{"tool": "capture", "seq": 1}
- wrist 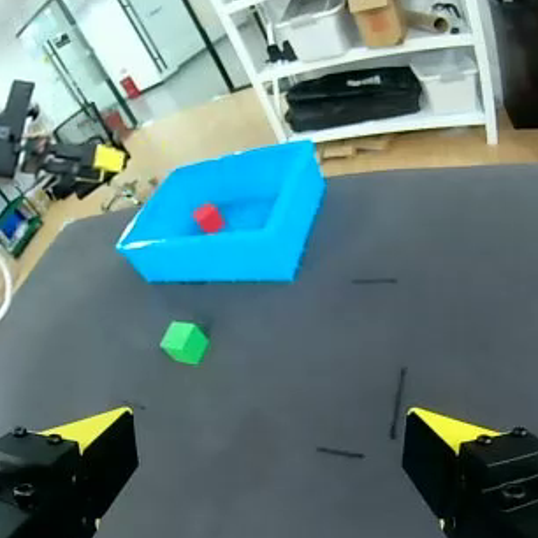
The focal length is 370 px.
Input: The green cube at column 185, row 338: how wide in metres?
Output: Roughly 0.046 m
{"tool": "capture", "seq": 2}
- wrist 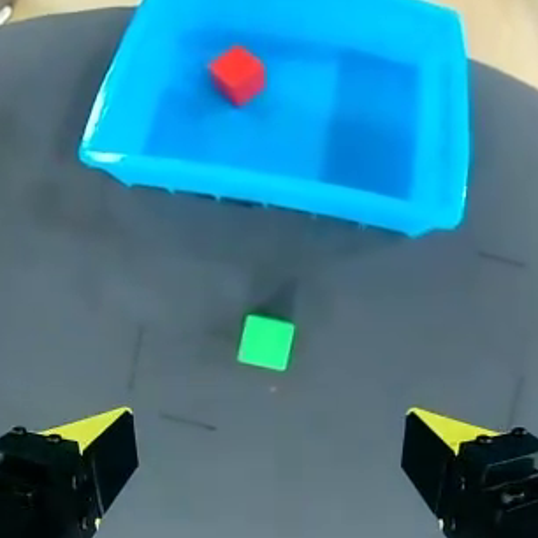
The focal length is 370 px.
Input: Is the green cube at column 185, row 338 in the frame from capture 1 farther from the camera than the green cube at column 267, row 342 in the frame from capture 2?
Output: Yep
